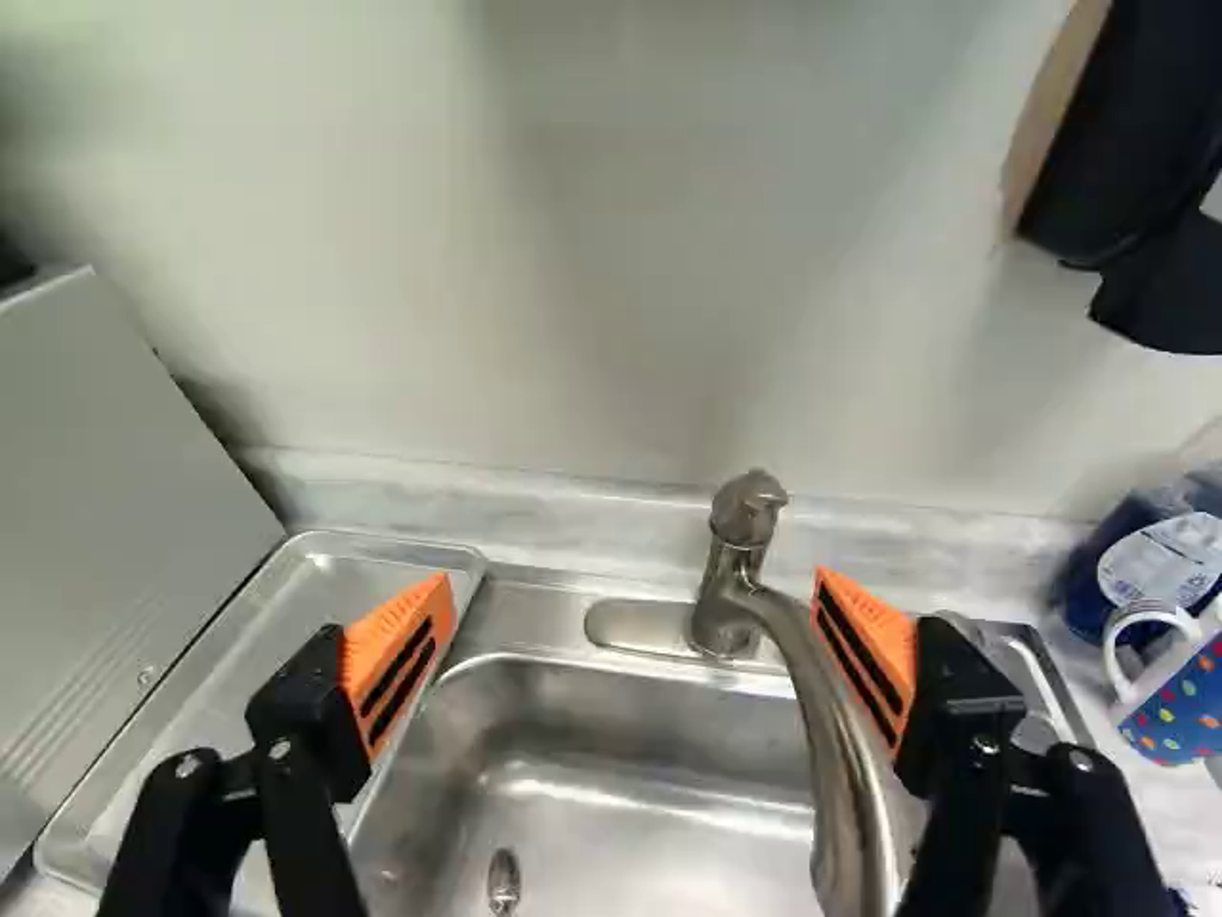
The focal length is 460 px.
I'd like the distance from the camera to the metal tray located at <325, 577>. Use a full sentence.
The camera is separated from the metal tray located at <325, 577> by 0.505 meters.
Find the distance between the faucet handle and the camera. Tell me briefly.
The faucet handle is at a depth of 0.312 meters.
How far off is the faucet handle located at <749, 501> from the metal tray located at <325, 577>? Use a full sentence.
The real-world distance between the metal tray located at <325, 577> and the faucet handle located at <749, 501> is approximately 0.471 meters.
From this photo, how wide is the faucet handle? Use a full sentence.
The span of the faucet handle from edge to edge is 0.046 meters.
